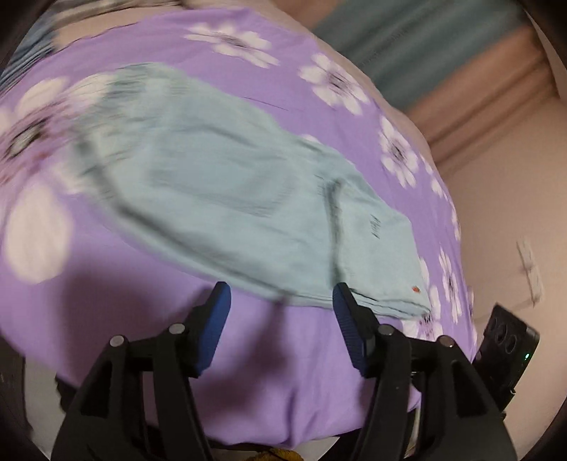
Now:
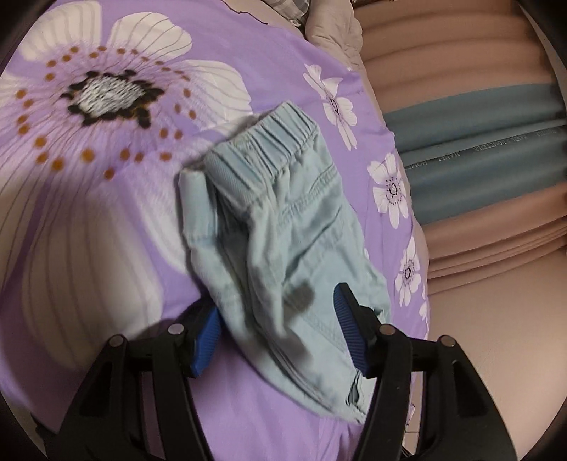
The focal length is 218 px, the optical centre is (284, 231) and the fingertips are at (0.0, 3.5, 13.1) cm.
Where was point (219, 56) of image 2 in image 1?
[87, 74]
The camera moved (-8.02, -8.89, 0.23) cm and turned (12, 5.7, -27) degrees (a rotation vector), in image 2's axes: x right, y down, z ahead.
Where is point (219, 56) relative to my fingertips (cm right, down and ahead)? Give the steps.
Match in image 1: (87, 74)
Lens distortion: too large to triangulate
Estimated depth ≈ 13.7 cm
Right of the camera ≈ -5.7 cm
Down from the camera ≈ -15.2 cm
From the fingertips = (right, down, depth) - fingertips = (-5.7, -15.2, 13.7) - (0.0, 3.5, 13.1) = (-5.7, -18.7, 0.6) cm
Between the fingers? no
